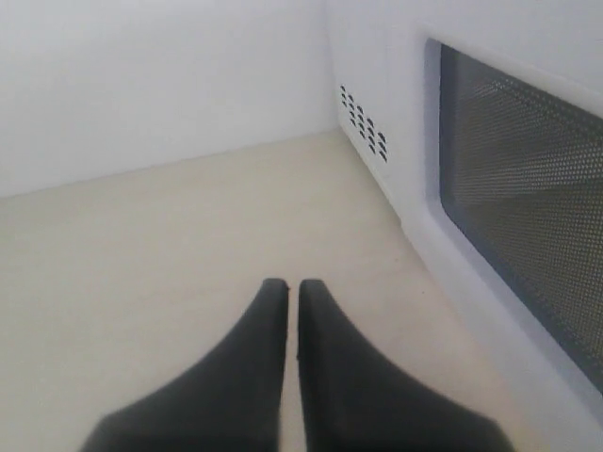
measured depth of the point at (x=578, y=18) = 156mm.
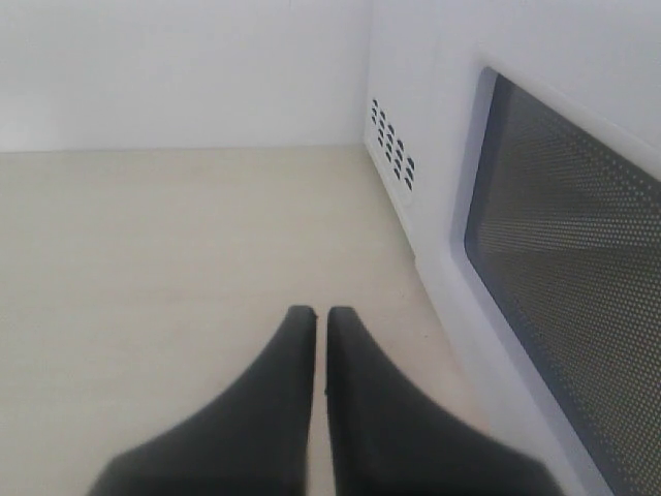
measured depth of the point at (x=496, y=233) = 301mm.
